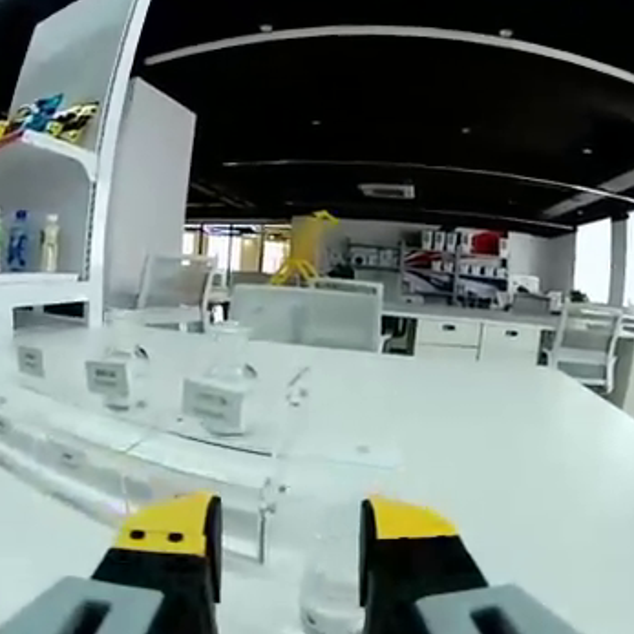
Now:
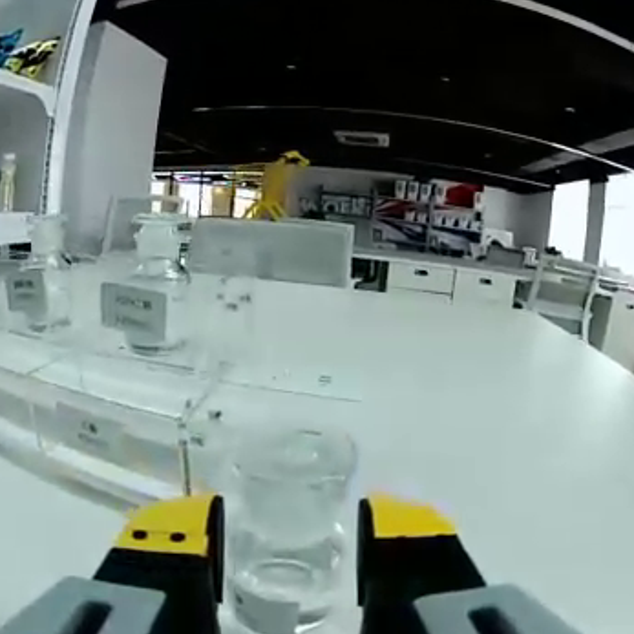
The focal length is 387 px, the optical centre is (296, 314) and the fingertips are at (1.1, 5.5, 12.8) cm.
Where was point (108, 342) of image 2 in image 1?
[189, 427]
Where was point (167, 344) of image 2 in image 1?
[240, 431]
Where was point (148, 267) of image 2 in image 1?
[223, 370]
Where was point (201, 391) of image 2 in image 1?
[275, 470]
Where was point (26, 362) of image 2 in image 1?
[115, 440]
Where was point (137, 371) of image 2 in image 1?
[218, 453]
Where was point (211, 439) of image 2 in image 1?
[281, 507]
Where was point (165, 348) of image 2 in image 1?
[238, 433]
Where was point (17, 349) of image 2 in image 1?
[103, 427]
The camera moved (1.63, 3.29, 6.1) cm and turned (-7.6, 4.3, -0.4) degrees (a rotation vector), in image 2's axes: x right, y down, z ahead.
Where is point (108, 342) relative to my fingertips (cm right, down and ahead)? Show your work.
Match in image 1: (189, 427)
Lens distortion: too large to triangulate
Estimated depth ≈ 23.3 cm
Right of the camera ≈ -12.4 cm
Down from the camera ≈ 1.9 cm
From the fingertips = (right, down, depth) − fingertips = (-12.4, 1.9, 23.3) − (1.1, 5.5, 12.8) = (-13.5, -3.6, 10.5) cm
Between the fingers? no
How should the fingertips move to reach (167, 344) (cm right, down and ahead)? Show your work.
Match in image 1: (240, 431)
Lens distortion: too large to triangulate
Estimated depth ≈ 22.9 cm
Right of the camera ≈ -8.0 cm
Down from the camera ≈ 1.9 cm
From the fingertips = (right, down, depth) − fingertips = (-8.0, 1.9, 22.9) − (1.1, 5.5, 12.8) = (-9.1, -3.6, 10.1) cm
Between the fingers? no
